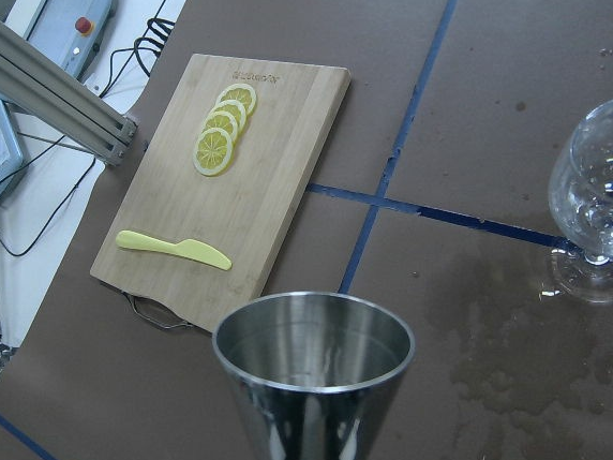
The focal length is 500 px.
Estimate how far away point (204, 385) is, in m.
0.53
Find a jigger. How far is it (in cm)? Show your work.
Pixel: (335, 399)
Edge pixels: (233, 392), (394, 392)
Size in the image = 394 - 233 = 161 px
True size ~ 5.6 cm
Distance from the camera = focal length * true size / size in the image = 500 * 5.6 / 161 = 17.4 cm
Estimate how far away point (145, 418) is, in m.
0.55
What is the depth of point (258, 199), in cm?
56.0
